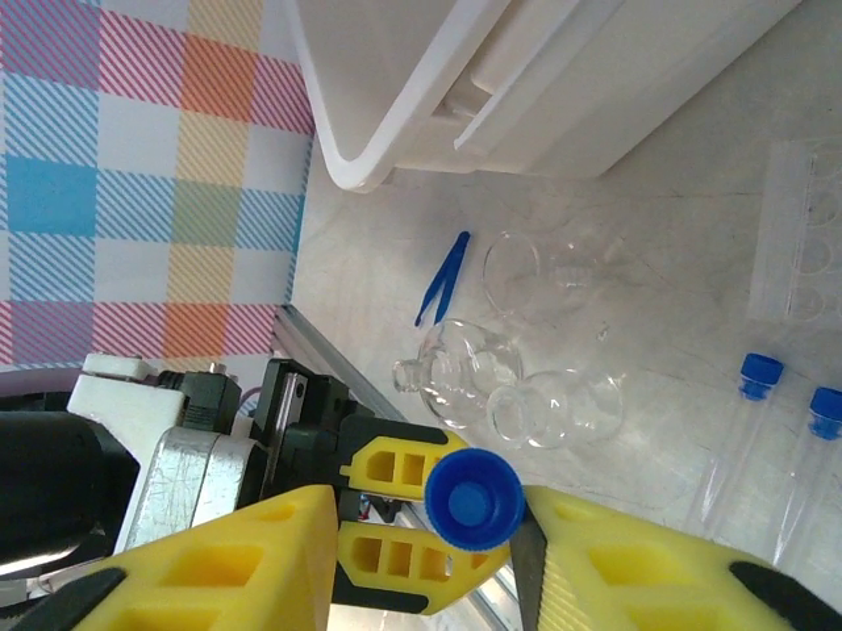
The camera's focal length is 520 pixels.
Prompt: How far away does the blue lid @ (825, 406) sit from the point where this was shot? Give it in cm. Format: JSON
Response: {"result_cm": 22.0}

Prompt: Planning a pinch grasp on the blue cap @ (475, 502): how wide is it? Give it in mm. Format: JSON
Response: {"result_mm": 15}

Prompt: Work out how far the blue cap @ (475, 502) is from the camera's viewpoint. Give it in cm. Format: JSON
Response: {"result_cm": 8.0}

